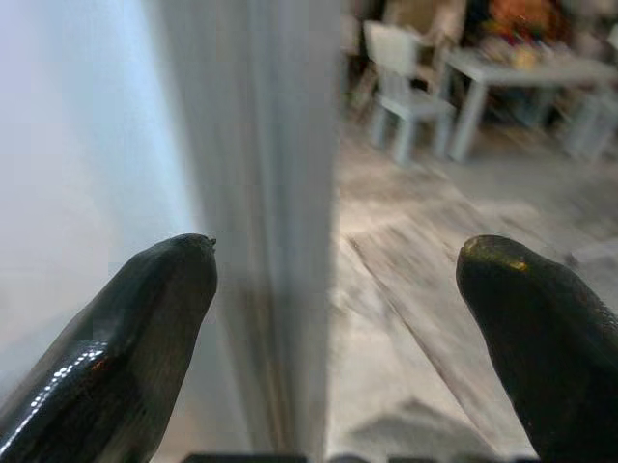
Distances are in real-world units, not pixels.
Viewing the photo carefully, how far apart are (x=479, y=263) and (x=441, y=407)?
3.259 feet

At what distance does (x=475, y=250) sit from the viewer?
9.8cm

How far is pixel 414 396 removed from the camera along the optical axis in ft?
3.17

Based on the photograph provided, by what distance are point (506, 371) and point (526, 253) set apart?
0.03 metres

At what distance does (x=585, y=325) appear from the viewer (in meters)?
0.06

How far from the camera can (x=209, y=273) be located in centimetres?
9.3

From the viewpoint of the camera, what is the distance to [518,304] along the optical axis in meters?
0.08

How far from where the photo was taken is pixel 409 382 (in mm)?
991

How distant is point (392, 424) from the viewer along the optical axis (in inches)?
36.17

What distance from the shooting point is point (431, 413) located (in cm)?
94.0

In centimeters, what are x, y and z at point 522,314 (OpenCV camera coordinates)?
(4.2, 1.7, 7.7)

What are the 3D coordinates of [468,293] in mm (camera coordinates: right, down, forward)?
(40, 16, 98)

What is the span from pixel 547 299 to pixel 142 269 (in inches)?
2.97

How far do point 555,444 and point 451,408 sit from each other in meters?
1.01

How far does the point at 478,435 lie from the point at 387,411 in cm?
21.3

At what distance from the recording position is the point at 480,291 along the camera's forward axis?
0.09 meters

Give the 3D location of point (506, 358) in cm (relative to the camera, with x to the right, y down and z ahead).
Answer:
(4.1, 2.7, 8.1)

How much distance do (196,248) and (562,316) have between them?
74mm
